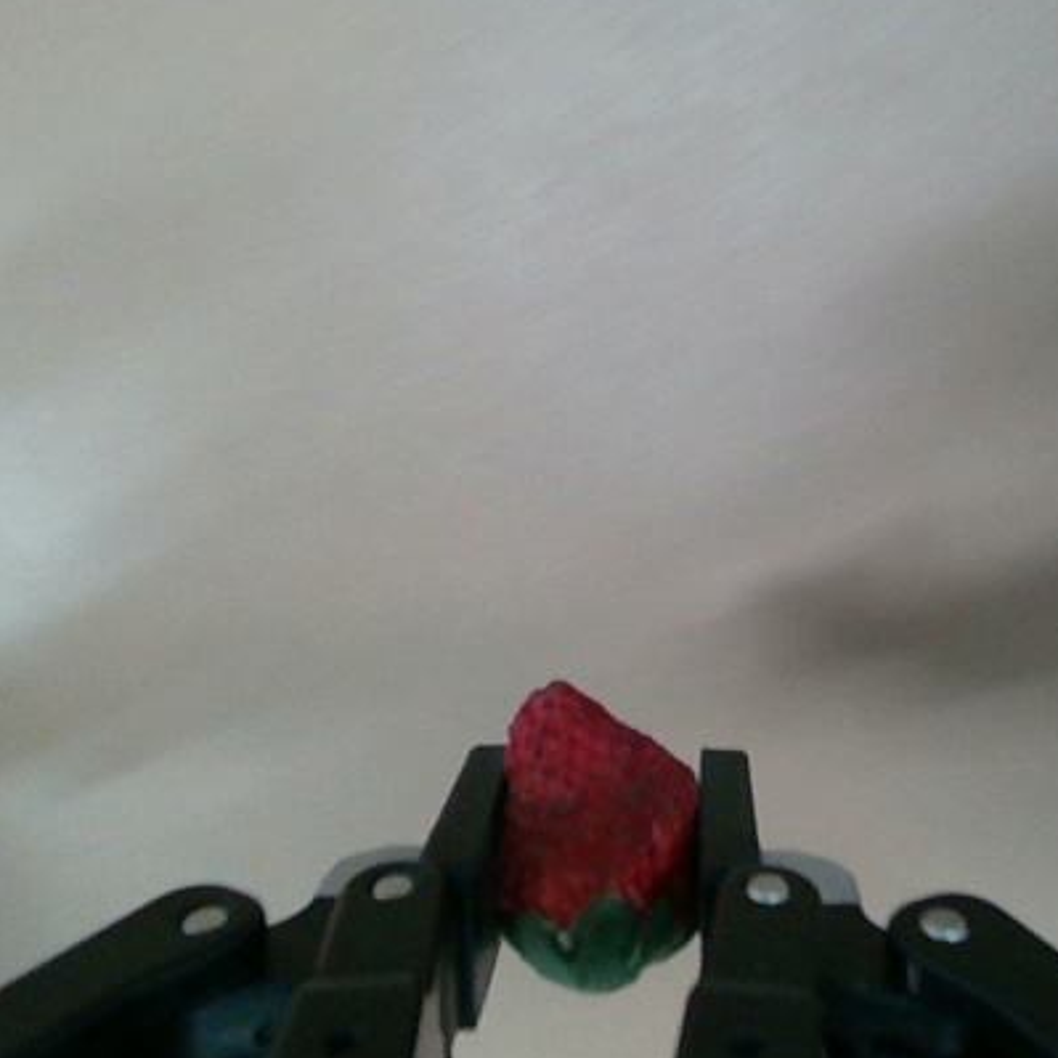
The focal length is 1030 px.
Before the grasp: does the strawberry fit within a 1 cm grip aperture? (Y/N)
Answer: N.
What's the depth to the strawberry (centimetres)? Use a full sentence.
Answer: Seen from the camera, the strawberry lies at a depth of 13.2 cm.
